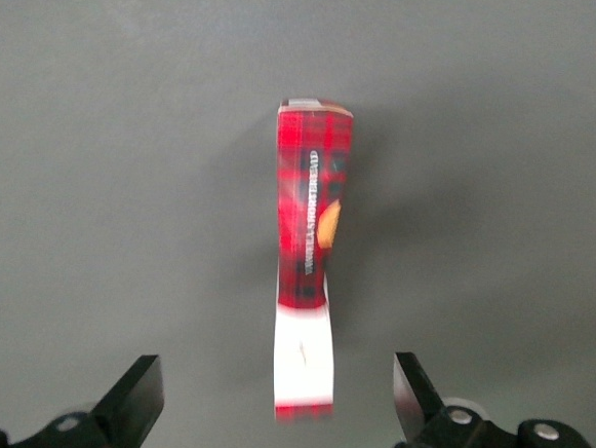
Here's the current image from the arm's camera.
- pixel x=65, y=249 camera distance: 332 millimetres.
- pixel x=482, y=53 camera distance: 299 millimetres.
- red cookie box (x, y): x=309, y=254
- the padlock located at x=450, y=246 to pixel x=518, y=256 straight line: Not in view.
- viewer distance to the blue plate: Not visible.
